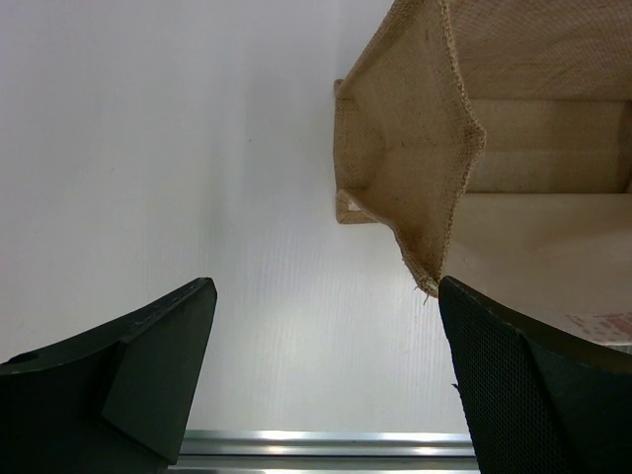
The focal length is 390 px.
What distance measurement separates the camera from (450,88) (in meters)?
0.160

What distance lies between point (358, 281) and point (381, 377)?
0.108 meters

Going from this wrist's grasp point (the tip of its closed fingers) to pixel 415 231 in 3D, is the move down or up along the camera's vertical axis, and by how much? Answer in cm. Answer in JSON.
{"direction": "up", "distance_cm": 2.2}

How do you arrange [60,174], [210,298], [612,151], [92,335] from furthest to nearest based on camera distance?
[612,151], [60,174], [210,298], [92,335]

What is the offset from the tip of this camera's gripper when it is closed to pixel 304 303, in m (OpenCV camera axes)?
(-0.018, 0.050, 0.253)

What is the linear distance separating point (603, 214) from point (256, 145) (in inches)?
13.45

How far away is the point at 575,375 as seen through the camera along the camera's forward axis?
0.069 metres

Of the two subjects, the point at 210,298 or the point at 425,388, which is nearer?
the point at 210,298

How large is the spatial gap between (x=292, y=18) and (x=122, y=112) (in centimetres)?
19.4

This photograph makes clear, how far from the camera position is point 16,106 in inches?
14.54

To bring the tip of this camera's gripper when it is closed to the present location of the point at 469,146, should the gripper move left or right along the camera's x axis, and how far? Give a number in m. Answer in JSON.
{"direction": "right", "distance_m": 0.063}

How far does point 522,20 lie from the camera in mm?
234

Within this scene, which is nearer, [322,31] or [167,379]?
[167,379]

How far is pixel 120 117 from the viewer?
0.378 meters

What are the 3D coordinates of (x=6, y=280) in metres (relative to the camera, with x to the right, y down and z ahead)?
(-0.311, 0.043, 0.377)

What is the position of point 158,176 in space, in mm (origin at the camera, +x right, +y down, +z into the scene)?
(-162, -61, 383)

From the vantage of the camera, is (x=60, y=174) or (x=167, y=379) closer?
(x=167, y=379)

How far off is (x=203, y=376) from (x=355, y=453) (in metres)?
0.184

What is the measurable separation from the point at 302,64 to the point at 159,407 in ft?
1.193

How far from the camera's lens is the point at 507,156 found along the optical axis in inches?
16.11

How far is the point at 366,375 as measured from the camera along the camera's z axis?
1.354ft

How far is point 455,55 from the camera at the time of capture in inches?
5.86

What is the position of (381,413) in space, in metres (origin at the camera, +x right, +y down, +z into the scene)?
(0.066, 0.190, 0.416)

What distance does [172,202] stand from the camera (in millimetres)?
386

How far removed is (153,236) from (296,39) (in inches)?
9.66

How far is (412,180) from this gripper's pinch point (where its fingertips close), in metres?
0.139

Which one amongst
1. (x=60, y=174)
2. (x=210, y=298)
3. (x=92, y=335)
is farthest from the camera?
(x=60, y=174)
